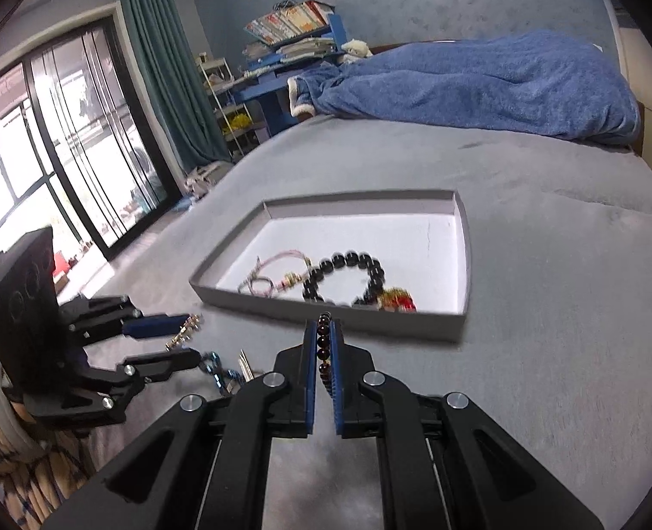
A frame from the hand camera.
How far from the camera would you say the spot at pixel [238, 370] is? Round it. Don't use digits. twenty-two centimetres
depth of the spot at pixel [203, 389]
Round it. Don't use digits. twenty-one centimetres
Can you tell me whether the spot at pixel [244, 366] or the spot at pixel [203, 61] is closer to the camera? the spot at pixel [244, 366]
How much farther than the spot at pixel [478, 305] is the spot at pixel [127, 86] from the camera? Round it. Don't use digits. one hundred three centimetres
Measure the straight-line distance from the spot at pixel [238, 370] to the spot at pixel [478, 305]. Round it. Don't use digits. twenty-two centimetres
